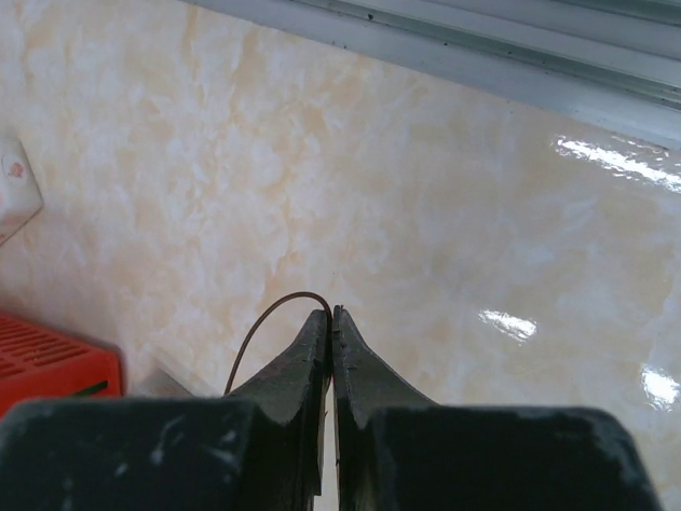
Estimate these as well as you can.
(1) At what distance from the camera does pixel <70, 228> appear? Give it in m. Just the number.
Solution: 0.364
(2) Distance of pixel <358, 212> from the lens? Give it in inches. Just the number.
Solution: 9.4
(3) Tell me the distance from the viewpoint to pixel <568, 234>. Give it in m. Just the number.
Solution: 0.192
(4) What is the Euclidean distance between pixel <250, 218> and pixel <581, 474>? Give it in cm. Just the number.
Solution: 25.7
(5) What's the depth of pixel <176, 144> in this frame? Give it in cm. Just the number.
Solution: 29.3
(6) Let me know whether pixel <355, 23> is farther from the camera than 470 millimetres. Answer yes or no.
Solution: No.
